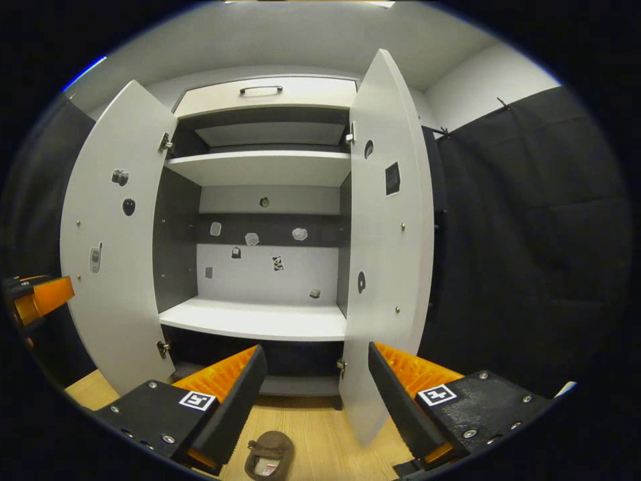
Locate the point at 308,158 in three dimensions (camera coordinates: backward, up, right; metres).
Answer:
(-0.529, 0.246, -0.029)

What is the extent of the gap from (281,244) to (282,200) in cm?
18.2

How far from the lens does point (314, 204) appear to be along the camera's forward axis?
2.506 ft

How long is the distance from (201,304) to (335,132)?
831 mm

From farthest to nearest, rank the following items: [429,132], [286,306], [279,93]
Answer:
[429,132]
[286,306]
[279,93]

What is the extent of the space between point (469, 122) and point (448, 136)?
23.1cm

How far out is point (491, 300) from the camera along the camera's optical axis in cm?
80.7

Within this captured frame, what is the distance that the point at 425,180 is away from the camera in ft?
0.691

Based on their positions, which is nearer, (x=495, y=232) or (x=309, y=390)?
(x=309, y=390)

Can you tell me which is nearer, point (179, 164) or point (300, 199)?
point (179, 164)

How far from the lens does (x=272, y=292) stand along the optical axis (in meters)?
0.747

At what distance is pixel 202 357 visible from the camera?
1.847 feet

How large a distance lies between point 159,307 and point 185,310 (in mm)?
88

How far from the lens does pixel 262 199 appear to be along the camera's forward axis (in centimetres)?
75.3

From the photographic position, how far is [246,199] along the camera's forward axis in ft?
2.448

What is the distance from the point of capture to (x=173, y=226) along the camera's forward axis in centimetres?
59.4

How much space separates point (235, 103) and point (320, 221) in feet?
1.782

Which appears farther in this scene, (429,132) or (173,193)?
(429,132)

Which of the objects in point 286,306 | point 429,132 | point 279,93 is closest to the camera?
point 279,93

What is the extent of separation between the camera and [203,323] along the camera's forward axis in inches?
18.88

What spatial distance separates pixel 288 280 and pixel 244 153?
50.4 cm

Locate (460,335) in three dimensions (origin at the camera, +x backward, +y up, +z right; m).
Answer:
(-0.907, -0.601, 0.801)

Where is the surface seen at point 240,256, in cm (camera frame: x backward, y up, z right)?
(-74.3, -6.7, -29.5)
